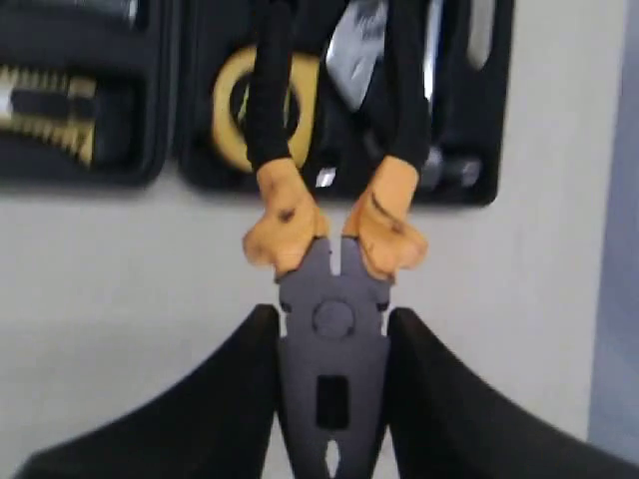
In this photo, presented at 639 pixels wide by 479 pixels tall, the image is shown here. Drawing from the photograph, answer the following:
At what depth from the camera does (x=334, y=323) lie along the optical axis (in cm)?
10.9

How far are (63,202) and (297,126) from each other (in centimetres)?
12.6

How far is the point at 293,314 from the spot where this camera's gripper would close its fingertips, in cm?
1.9

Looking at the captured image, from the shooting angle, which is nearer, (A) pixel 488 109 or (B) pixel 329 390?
(B) pixel 329 390

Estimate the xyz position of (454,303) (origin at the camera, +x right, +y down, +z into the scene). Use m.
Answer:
(0.103, 0.064, 0.375)

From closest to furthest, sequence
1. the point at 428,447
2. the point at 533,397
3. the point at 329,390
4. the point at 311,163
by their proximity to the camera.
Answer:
1. the point at 428,447
2. the point at 329,390
3. the point at 311,163
4. the point at 533,397

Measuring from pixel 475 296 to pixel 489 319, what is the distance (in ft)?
0.08

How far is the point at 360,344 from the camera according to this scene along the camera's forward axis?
0.360 feet

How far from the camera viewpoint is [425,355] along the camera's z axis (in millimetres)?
91

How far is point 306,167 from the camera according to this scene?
0.28m

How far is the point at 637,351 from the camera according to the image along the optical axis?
497mm

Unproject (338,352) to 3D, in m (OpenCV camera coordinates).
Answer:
(0.005, 0.029, 0.110)

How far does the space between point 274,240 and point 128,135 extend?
17.1 centimetres

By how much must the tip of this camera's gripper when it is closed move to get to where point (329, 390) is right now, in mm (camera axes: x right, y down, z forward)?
(1, 4, -10)

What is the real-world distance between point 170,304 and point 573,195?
0.35 meters

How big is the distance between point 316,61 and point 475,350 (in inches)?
10.03

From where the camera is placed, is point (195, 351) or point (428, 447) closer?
point (428, 447)

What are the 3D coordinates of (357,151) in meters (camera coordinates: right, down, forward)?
(0.024, -0.042, 0.295)

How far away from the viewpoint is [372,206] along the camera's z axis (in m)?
0.11

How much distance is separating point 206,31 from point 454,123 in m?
0.17

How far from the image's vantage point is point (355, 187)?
0.30m

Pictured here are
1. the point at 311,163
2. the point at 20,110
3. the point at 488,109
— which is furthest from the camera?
the point at 488,109

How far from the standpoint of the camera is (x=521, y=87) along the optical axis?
393 mm

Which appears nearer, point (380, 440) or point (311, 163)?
point (380, 440)

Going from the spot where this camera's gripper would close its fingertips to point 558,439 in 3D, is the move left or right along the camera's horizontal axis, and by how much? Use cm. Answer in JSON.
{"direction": "right", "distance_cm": 3.0}

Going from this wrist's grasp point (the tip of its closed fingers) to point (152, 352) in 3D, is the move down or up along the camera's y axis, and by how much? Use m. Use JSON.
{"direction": "down", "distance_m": 0.039}

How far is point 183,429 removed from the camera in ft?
0.21
